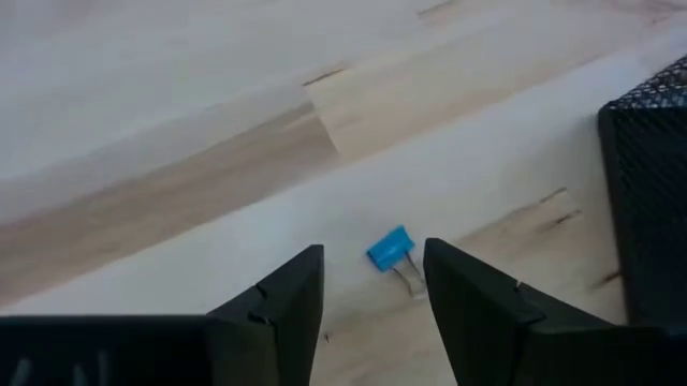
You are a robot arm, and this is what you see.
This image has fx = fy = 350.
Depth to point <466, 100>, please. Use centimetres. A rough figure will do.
15 centimetres
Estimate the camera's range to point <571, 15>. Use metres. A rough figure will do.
0.16 metres
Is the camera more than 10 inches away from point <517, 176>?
no
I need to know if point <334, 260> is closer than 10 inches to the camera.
yes
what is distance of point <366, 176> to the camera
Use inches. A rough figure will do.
5 inches
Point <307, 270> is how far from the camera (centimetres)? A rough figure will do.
8 centimetres
